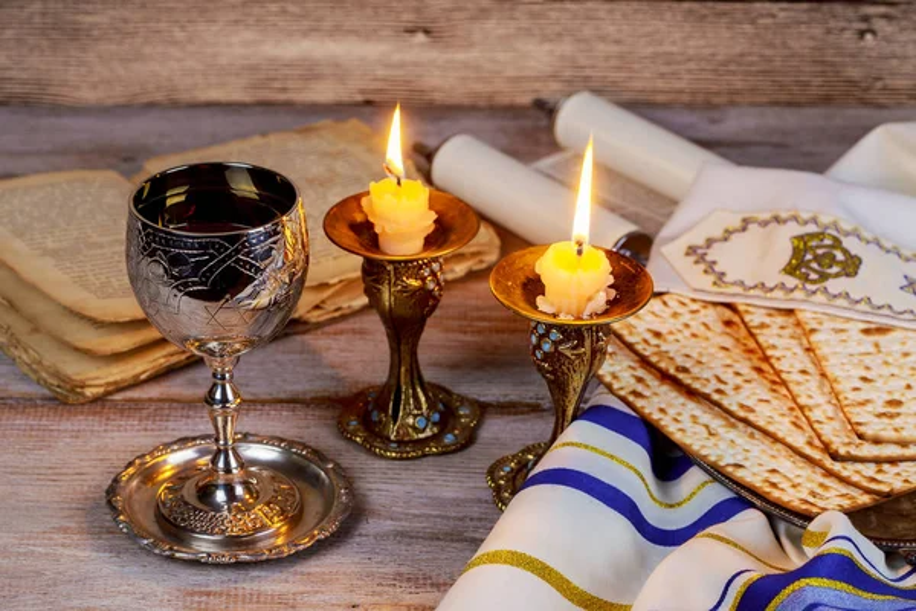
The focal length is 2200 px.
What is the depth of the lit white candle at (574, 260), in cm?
86.2
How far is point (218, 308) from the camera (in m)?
0.896
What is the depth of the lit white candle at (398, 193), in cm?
91.0
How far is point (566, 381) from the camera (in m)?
0.891
